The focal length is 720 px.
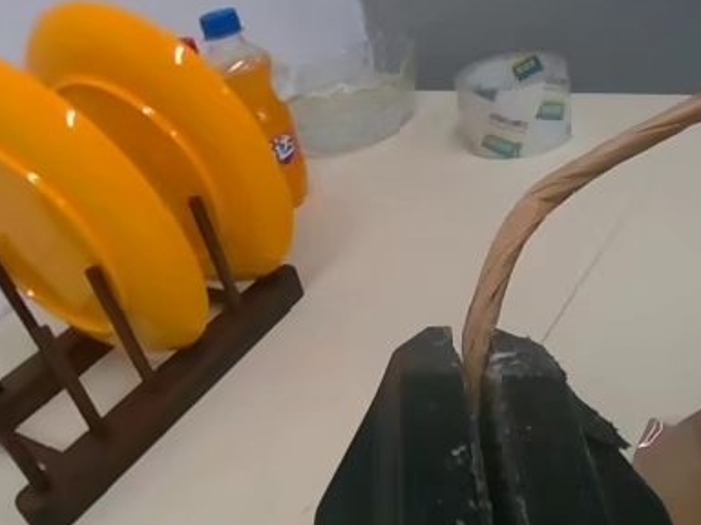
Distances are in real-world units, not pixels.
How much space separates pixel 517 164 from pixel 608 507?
20.29 inches

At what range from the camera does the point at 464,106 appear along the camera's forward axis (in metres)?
0.578

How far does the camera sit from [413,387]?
7.5cm

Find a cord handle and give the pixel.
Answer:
(619, 144)

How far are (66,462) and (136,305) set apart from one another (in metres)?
0.084

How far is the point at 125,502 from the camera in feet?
1.144

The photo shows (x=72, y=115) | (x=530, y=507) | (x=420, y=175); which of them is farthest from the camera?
(x=420, y=175)

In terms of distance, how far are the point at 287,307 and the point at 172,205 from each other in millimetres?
94

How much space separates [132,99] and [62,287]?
113 mm

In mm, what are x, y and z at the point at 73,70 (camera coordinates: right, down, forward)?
(-141, -99, 382)

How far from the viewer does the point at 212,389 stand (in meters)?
0.406

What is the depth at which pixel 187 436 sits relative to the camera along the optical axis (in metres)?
0.379

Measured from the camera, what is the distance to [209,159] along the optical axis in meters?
0.373

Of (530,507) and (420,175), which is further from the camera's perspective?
(420,175)

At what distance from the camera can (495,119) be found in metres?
0.556

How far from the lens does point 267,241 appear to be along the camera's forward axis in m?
0.410

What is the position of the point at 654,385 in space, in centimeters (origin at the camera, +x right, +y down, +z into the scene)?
(14.2, 5.8, 32.6)

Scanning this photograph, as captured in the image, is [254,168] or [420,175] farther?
[420,175]
